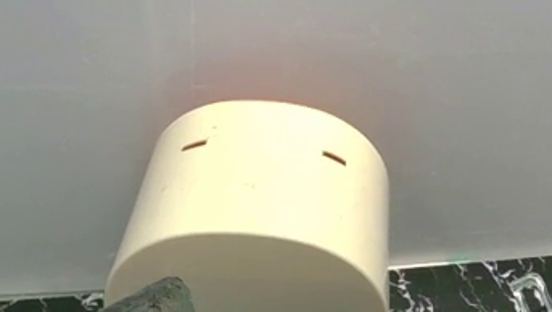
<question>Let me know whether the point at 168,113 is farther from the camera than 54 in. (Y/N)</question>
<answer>N</answer>
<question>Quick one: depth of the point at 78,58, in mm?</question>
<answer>about 650 mm</answer>
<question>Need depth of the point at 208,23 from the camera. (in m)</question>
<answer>about 0.638 m</answer>
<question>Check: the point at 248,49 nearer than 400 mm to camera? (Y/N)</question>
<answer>N</answer>
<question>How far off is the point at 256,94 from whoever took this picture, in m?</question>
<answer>about 0.682 m</answer>
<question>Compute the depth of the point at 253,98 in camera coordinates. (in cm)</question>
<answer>about 68.5 cm</answer>
